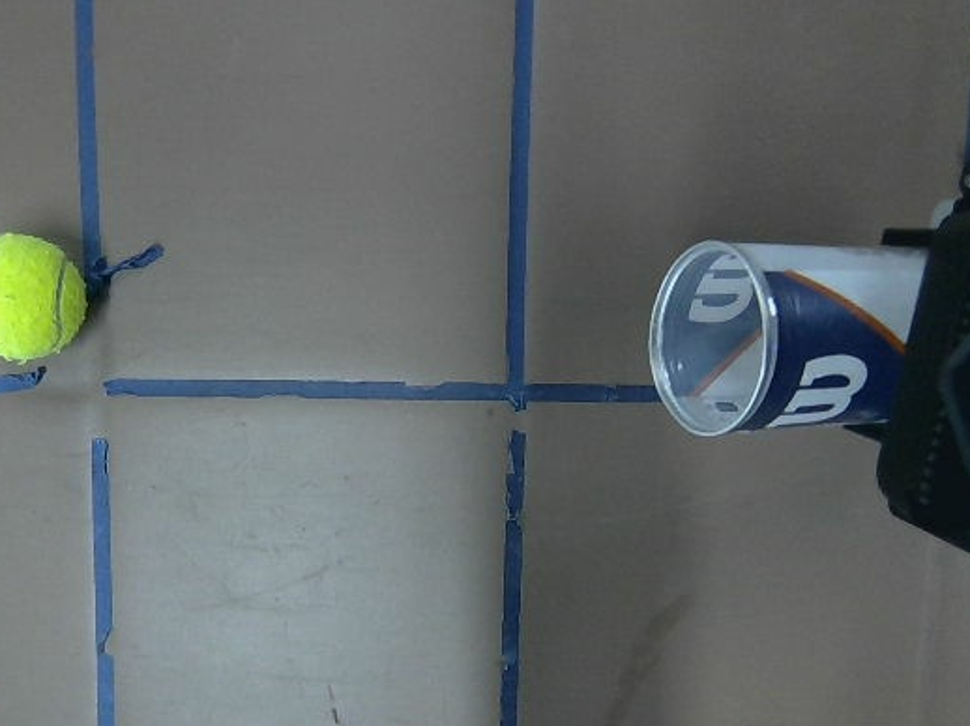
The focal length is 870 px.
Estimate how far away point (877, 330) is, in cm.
31.6
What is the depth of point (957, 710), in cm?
50.3
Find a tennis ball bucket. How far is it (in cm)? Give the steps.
Location: (772, 333)
Edge pixels: (783, 426), (789, 246)
Size in the image = sqrt((789 - 783)^2 + (426 - 246)^2) = 180 px
Actual size ≈ 6.7 cm
Depth = focal length * actual size / size in the image = 870 * 6.7 / 180 = 32.4 cm
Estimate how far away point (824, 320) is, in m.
0.313
